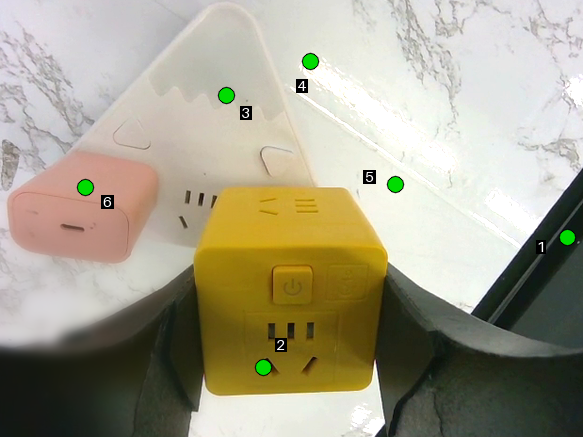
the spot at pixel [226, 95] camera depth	0.16m.
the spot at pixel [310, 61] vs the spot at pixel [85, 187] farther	The spot at pixel [310, 61].
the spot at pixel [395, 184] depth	0.23m.
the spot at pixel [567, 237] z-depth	0.26m.
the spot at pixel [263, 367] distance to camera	0.12m.
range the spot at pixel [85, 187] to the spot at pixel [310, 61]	0.13m.
